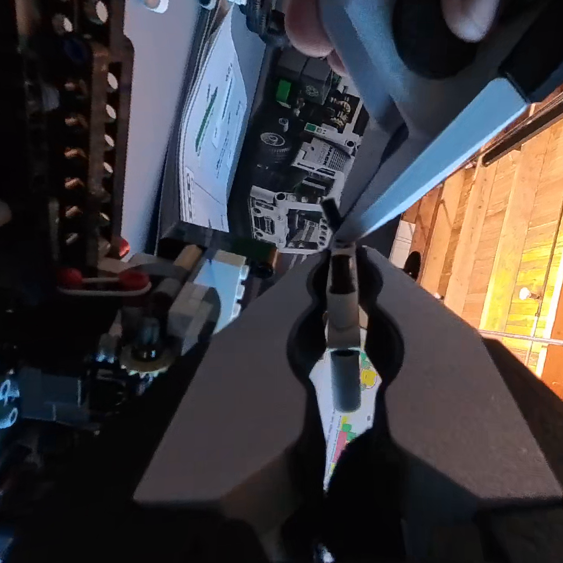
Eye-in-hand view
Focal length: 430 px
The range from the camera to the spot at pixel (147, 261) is 14.8 cm.
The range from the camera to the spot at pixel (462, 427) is 7.0 cm.
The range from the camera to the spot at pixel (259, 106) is 48.1 cm.
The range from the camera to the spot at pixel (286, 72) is 47.5 cm.
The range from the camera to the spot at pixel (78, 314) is 12.1 cm.
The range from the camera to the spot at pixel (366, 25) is 10.8 cm.
